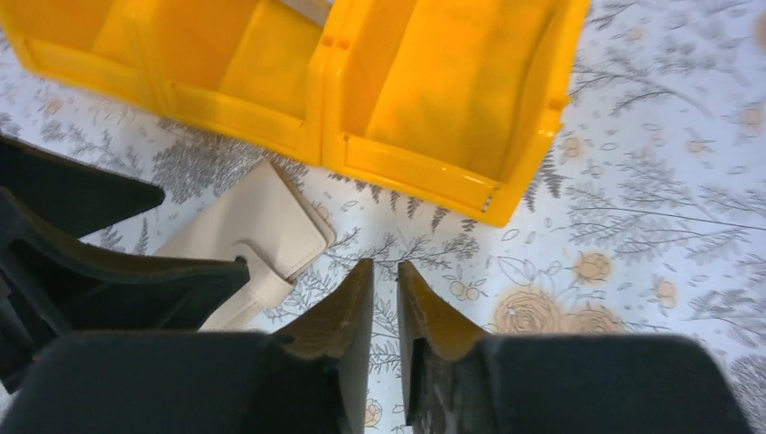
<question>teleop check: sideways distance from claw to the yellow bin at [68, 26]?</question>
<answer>23.8 cm to the left.</answer>
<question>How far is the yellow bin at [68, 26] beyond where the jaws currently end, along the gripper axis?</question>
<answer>21.6 cm.</answer>
